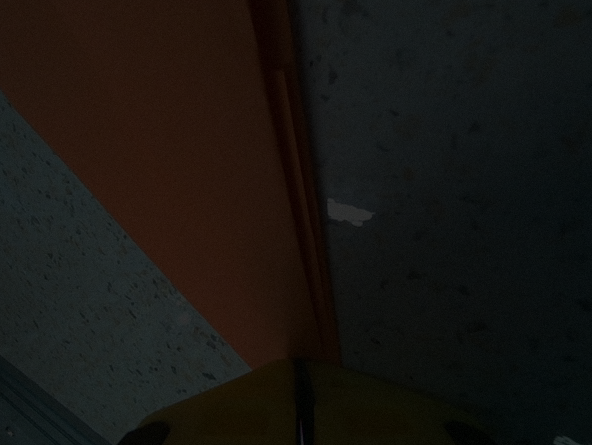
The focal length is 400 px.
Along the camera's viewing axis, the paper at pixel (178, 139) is 3.1 inches out.
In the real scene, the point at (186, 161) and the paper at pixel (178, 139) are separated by 0.2 inches, point to point.
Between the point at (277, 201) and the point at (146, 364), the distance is 3.9 inches.
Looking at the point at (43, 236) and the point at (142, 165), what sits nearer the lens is the point at (142, 165).
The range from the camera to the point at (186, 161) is 3.2 inches.
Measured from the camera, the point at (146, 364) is 5.4 inches away.
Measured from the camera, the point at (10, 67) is 4.1 inches away.
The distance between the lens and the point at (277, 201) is 2.8 inches.
